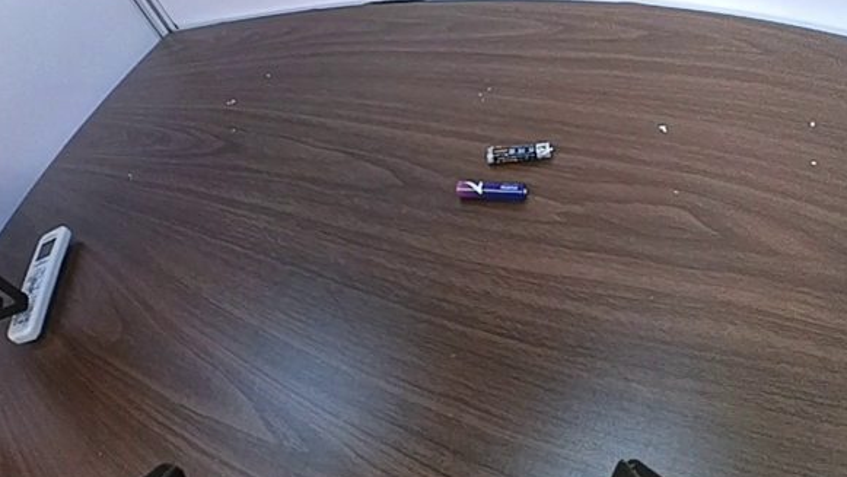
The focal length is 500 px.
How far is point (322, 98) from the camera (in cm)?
43.6
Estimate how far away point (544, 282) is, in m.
0.258
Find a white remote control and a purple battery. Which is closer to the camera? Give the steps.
White remote control: pixel (26, 326), depth ≈ 37.7 cm
Purple battery: pixel (467, 188), depth ≈ 30.3 cm
Comparison: 30.3 < 37.7
Closer: purple battery
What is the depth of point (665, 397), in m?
0.199
